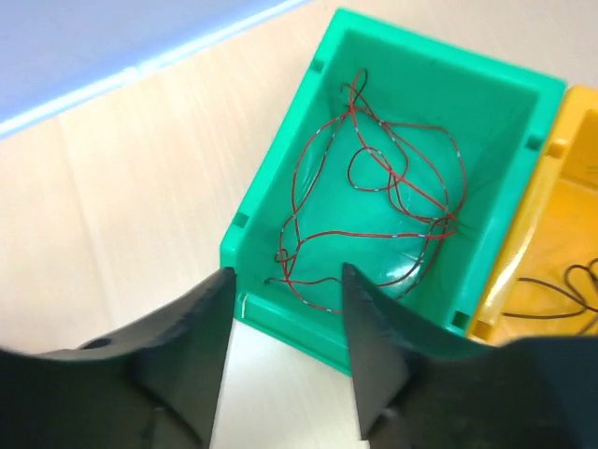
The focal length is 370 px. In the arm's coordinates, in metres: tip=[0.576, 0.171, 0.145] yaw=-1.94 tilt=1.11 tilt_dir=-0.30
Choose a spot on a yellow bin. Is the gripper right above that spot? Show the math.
Yellow bin: at (553, 234)
Spot straight below the gripper: (317, 290)
Error right in the image ≈ 0.151 m
Error up in the image ≈ 0.031 m
Image right, in the arm's axes = (cos(yaw), sin(yaw)) = (cos(-1.94), sin(-1.94)) = (-0.361, -0.933)
Image up, in the arm's axes = (-sin(yaw), cos(yaw)) = (0.933, -0.361)
Move = error right · image right + error up · image up = 0.151 · (-0.361, -0.933) + 0.031 · (0.933, -0.361) = (-0.026, -0.152) m
New position = tip + move = (0.576, 0.171) + (-0.026, -0.152) = (0.550, 0.019) m
Length of the move = √((-0.026)² + (-0.152)²) = 0.154 m
Lined up (within 0.02 m)? 0.154 ≥ 0.02, so no
